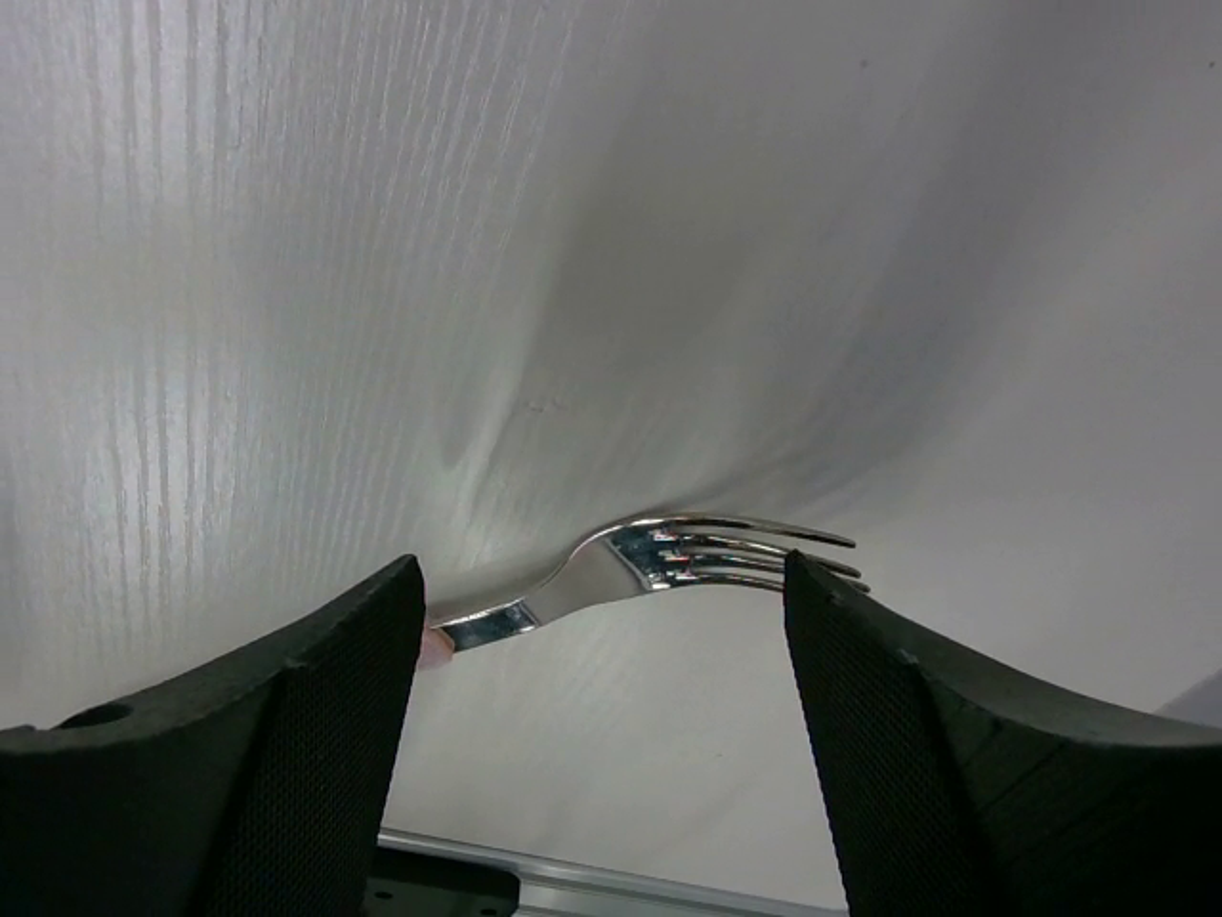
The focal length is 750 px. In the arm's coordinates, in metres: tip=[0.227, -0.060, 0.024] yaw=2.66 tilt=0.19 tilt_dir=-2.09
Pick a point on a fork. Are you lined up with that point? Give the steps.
Fork: at (642, 554)
Spot straight below the gripper: (597, 507)
Offset right in the picture ≈ 0.011 m
Offset up in the picture ≈ -0.014 m
Picture right, in the arm's axes = (cos(yaw), sin(yaw)) = (cos(2.66), sin(2.66)) = (-0.886, 0.463)
Picture up, in the arm's axes = (-sin(yaw), cos(yaw)) = (-0.463, -0.886)
Move = offset right · picture right + offset up · picture up = 0.011 · (-0.886, 0.463) + (-0.014) · (-0.463, -0.886) = (-0.003, 0.017) m
Goal = tip + move = (0.227, -0.060) + (-0.003, 0.017) = (0.224, -0.043) m
Length of the move = √((-0.003)² + 0.017²) = 0.017 m
Lined up (within 0.02 m)? 0.017 < 0.02, so yes
